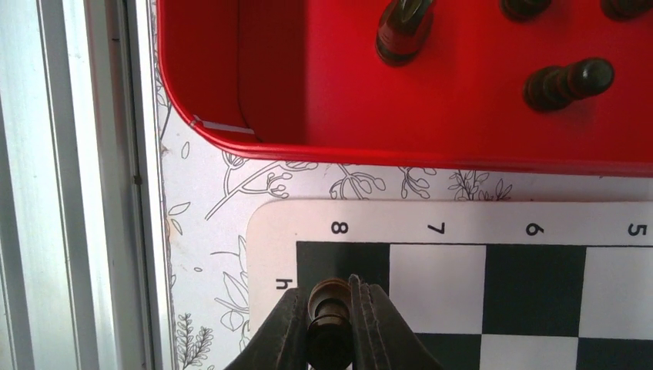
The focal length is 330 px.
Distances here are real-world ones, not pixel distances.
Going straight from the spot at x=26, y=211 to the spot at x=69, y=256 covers 25 mm.
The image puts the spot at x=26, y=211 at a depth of 137 mm.
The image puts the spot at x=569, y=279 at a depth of 127 mm.
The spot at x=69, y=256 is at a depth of 139 mm.
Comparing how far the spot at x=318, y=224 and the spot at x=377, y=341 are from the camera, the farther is the spot at x=318, y=224.
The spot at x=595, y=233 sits 124 mm from the camera.
